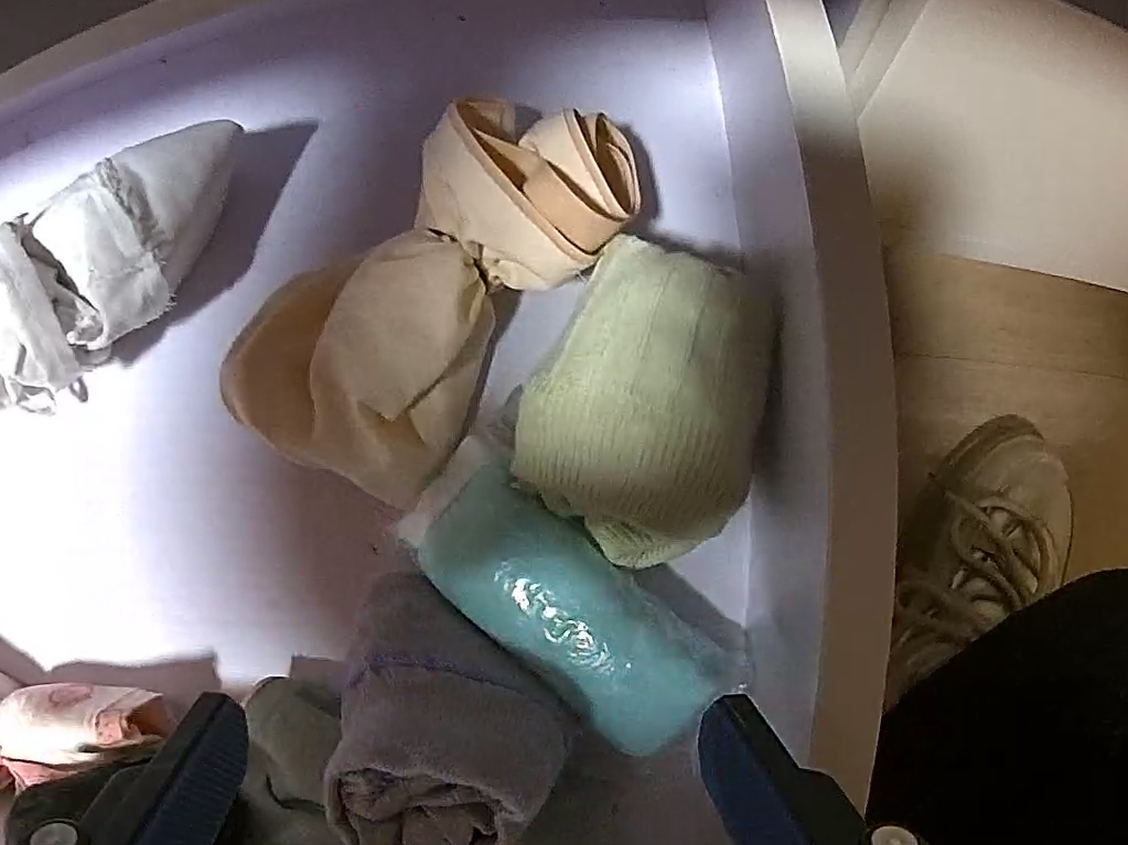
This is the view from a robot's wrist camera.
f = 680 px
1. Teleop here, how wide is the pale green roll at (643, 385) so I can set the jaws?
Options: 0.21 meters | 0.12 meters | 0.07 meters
0.07 meters
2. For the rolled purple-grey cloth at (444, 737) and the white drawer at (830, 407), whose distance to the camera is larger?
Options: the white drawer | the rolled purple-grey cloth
the rolled purple-grey cloth
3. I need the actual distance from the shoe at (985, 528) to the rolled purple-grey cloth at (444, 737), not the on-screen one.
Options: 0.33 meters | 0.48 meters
0.33 meters
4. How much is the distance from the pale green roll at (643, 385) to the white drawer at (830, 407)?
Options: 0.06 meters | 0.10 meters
0.06 meters
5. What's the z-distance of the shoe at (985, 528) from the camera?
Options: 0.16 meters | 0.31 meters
0.31 meters
